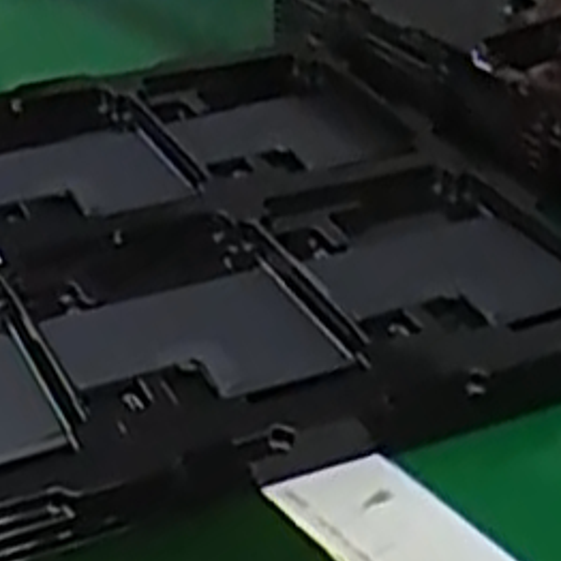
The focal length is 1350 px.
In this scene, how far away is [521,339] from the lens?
18.57 inches

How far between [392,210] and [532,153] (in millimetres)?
72

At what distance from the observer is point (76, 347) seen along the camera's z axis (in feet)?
1.53

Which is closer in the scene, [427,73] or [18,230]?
[18,230]

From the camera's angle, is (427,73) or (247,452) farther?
(427,73)

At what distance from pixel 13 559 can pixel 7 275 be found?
136mm

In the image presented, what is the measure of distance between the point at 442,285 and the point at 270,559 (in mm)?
140

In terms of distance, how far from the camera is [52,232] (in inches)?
20.88

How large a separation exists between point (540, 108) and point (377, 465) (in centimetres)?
23.1

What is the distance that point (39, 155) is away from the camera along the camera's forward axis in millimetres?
597

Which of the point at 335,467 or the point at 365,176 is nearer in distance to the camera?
the point at 335,467

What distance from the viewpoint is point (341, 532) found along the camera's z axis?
407 mm

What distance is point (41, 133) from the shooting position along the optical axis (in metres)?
0.61

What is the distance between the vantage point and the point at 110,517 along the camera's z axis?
0.40 m

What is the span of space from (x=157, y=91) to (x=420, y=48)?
0.429 ft

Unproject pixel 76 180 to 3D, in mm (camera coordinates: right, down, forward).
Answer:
(-87, -42, 568)

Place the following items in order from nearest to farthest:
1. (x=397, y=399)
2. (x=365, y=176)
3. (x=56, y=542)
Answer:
(x=56, y=542) → (x=397, y=399) → (x=365, y=176)

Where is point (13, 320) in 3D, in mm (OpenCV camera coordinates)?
(-96, 14, 479)

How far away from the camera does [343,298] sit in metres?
0.50

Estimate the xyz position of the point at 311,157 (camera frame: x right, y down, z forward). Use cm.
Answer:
(1.4, -5.5, 60.7)

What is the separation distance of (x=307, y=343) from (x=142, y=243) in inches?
3.69

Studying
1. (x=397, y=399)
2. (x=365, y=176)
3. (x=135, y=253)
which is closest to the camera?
(x=397, y=399)

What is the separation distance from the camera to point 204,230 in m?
0.53
